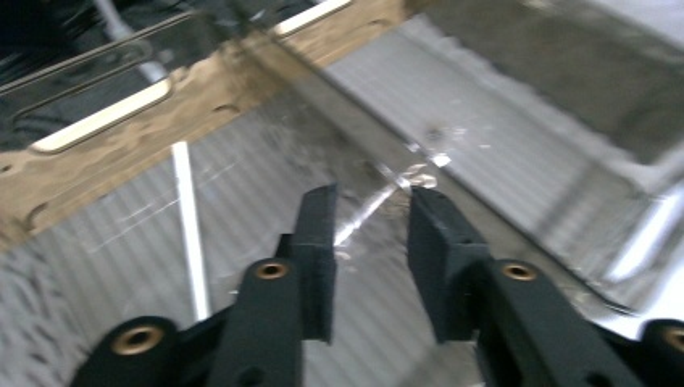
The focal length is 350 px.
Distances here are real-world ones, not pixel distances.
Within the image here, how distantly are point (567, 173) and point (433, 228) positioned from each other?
21.3 centimetres

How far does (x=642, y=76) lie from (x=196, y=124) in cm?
29.6

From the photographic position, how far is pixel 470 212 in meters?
0.148

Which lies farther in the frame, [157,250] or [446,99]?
[446,99]

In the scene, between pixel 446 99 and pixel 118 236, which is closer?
pixel 118 236

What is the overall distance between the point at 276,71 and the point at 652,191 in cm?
26.6

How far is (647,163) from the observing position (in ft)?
0.834

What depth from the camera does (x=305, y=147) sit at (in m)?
0.213

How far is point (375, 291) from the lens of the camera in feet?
0.652

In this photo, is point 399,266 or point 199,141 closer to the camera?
point 399,266

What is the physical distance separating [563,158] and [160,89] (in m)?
0.281

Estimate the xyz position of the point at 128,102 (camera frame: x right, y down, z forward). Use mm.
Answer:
(-131, -56, 214)

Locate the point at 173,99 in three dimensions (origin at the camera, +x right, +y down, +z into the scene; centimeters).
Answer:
(-11.2, -6.3, 23.1)

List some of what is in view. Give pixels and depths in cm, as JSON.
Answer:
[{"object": "white chopstick", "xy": [191, 234], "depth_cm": 21.0}]

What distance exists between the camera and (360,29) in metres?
0.306

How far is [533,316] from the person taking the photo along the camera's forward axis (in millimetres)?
56

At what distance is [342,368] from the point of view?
179 millimetres

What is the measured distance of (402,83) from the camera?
284 millimetres
